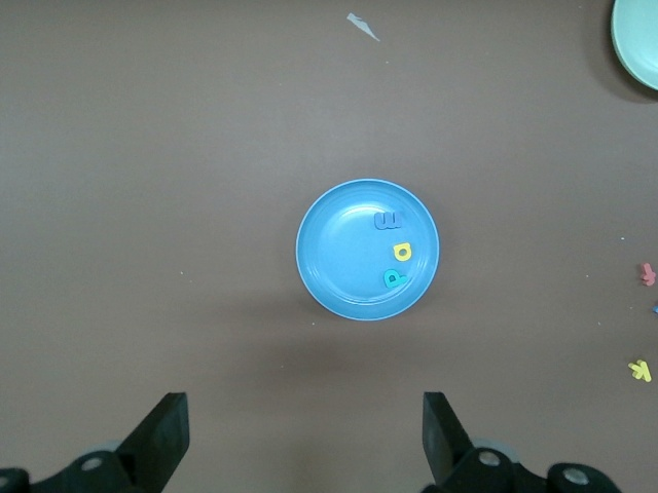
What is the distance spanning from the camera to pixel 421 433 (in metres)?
0.606

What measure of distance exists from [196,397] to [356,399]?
0.242 meters

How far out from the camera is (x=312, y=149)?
1.826 feet

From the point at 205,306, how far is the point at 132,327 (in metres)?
0.115

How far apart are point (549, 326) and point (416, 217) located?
26.0 centimetres

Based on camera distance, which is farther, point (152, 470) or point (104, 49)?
point (104, 49)

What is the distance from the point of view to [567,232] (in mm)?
569

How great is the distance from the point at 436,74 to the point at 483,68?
0.065 metres

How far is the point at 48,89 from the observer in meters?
0.548

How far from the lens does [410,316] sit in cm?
58.5

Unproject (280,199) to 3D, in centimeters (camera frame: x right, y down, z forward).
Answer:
(-7.4, -7.3, 56.5)

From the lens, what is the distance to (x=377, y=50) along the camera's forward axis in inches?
21.26

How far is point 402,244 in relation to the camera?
1.849 feet

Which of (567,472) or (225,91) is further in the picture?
(225,91)

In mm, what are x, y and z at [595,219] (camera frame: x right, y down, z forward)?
(378, -46, 567)

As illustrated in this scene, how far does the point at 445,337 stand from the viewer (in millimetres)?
588

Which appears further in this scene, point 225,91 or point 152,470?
point 225,91
